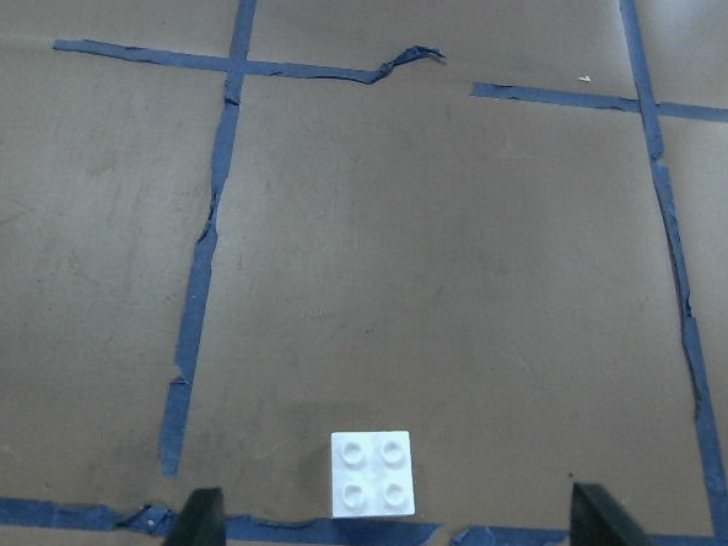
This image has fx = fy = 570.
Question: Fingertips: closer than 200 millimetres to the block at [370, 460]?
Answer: yes

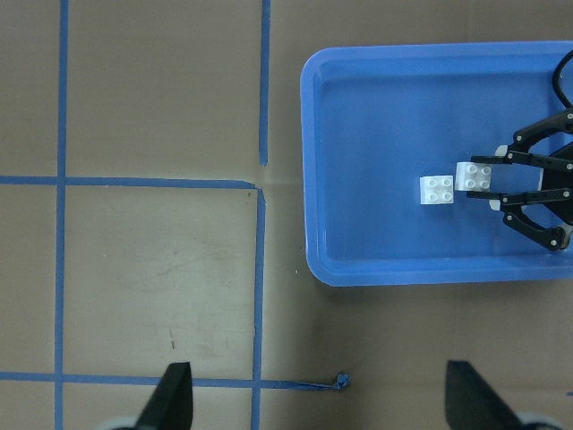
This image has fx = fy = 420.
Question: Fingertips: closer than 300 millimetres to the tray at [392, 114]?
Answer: no

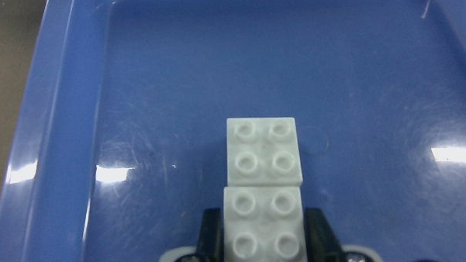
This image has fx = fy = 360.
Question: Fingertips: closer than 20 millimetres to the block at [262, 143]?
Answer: no

